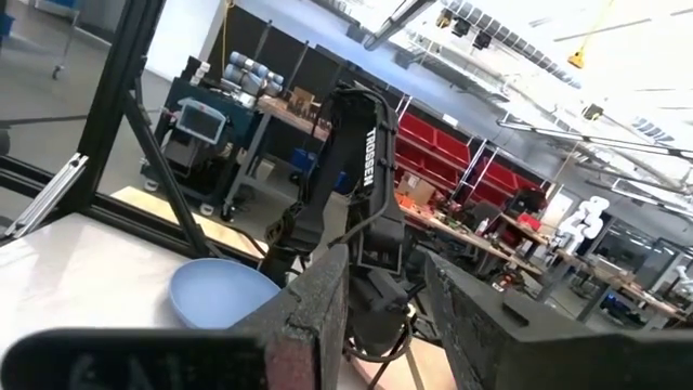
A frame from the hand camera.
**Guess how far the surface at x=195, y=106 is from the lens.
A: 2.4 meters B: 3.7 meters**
A: 2.4 meters

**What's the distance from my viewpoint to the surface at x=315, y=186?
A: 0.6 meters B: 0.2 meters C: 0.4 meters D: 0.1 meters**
A: 0.6 meters

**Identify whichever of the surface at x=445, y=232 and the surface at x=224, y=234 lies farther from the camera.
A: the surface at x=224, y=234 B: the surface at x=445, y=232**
B: the surface at x=445, y=232

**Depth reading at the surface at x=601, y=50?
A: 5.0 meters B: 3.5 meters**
B: 3.5 meters

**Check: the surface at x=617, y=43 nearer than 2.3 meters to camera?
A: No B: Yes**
A: No

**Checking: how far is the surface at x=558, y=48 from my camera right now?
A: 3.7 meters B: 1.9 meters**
A: 3.7 meters

